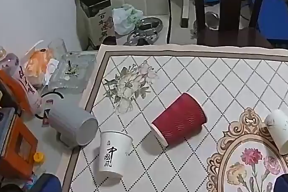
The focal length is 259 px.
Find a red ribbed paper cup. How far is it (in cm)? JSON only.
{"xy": [179, 119], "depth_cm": 53.7}
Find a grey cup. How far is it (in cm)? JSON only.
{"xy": [74, 125], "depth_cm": 53.1}
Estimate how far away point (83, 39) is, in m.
1.217
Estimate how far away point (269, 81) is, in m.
0.669
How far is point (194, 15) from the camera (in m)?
2.107
